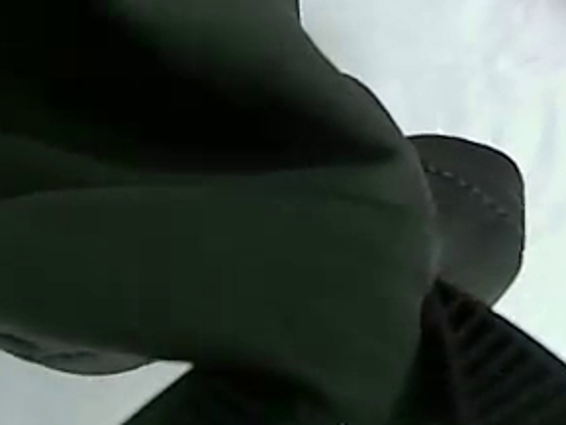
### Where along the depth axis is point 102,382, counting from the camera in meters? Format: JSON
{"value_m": 0.215}

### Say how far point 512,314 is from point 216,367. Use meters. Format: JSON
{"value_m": 0.116}

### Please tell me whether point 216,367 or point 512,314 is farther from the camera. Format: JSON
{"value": "point 512,314"}

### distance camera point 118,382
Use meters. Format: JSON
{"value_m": 0.215}

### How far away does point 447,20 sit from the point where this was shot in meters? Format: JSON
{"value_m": 0.205}

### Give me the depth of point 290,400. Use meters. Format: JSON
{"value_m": 0.109}

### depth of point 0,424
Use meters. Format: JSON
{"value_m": 0.216}

